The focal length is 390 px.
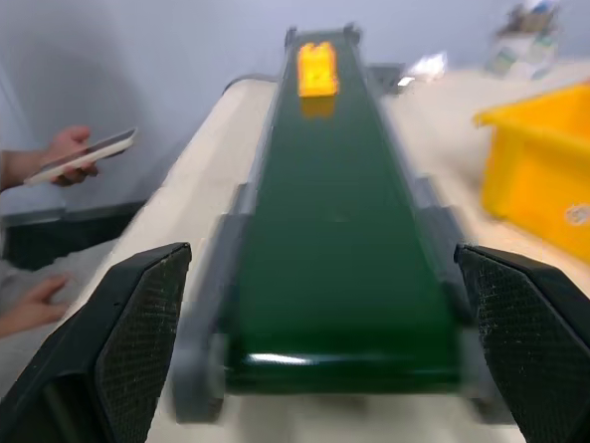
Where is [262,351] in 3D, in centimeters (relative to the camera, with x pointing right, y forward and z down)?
(-0.9, 11.2, 3.7)

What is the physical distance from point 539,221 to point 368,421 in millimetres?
176

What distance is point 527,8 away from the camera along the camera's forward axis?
550mm

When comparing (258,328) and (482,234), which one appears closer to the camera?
(258,328)

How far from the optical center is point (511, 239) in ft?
0.86

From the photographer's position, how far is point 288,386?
113 millimetres

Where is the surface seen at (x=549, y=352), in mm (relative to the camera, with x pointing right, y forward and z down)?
(44, 68, 23)

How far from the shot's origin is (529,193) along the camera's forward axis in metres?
0.25

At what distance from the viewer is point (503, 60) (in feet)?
1.90

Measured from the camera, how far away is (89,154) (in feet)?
2.12

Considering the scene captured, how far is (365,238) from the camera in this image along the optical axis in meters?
0.14

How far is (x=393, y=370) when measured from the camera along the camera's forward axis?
0.347 ft

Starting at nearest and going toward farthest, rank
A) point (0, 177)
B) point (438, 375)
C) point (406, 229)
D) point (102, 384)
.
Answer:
point (102, 384) → point (438, 375) → point (406, 229) → point (0, 177)

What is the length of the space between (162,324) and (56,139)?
767 millimetres

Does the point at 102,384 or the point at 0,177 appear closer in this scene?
the point at 102,384

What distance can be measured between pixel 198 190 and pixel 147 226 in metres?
0.06

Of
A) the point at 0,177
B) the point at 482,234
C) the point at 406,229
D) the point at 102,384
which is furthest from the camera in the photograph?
the point at 0,177

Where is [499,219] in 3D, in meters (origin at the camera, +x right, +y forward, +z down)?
(0.145, 0.280, -0.001)

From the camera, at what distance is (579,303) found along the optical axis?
6.8cm

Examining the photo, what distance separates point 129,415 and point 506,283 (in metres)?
0.08

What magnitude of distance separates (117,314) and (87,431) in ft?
0.06

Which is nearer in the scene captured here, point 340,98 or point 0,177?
point 340,98
